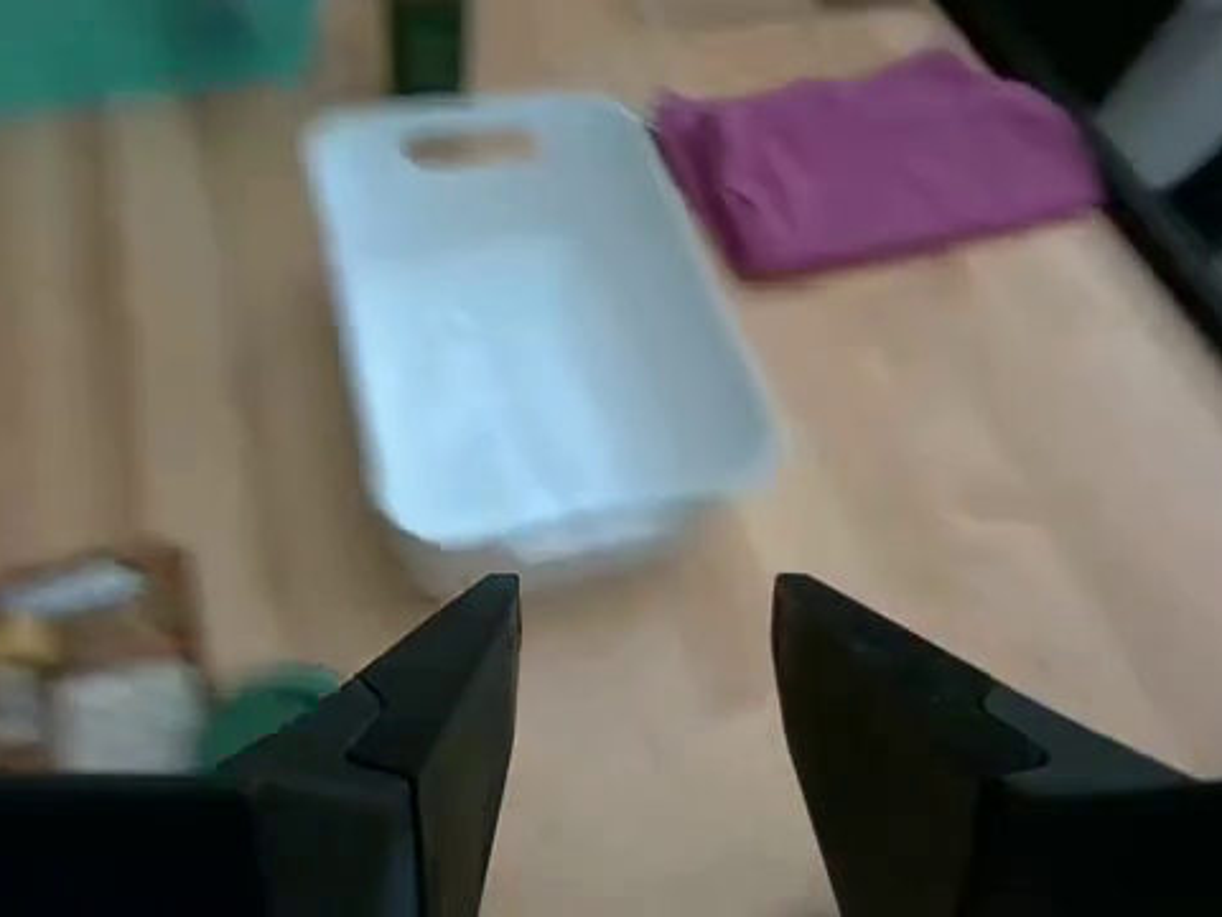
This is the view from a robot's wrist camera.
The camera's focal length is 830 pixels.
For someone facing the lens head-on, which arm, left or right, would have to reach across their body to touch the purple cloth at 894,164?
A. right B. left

A.

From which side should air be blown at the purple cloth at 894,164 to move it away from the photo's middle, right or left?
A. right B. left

B.

